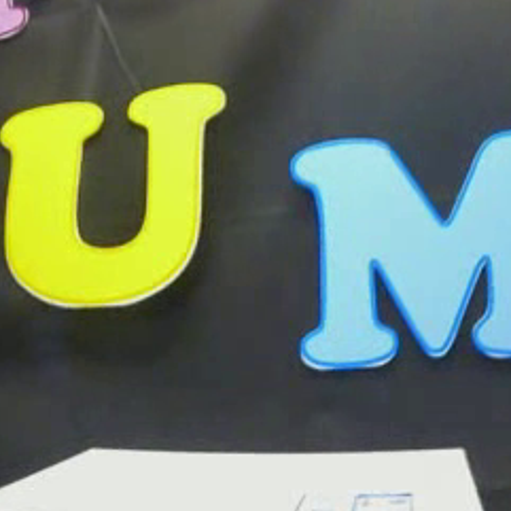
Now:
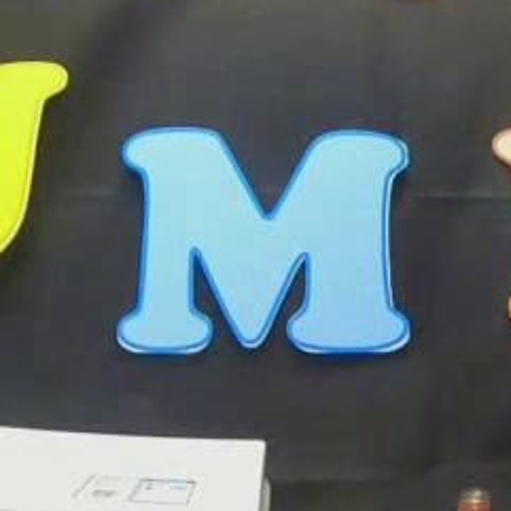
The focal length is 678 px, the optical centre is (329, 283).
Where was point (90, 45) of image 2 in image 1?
[242, 64]
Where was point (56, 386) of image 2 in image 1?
[243, 409]
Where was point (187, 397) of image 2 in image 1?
[379, 411]
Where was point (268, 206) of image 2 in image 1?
[443, 213]
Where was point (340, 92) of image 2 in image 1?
[501, 92]
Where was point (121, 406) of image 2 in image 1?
[313, 423]
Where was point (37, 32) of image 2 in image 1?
[185, 55]
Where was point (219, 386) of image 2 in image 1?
[410, 398]
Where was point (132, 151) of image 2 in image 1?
[300, 167]
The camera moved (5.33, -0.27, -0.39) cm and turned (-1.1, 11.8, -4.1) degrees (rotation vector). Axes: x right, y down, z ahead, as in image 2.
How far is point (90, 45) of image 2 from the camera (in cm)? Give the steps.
Same point in image 1: (242, 64)
Lens distortion: too large to triangulate
Depth by eye: about 78.9 cm
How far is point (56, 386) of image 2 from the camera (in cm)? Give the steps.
Same point in image 1: (243, 409)
Lens distortion: too large to triangulate
Depth by eye: about 73.7 cm
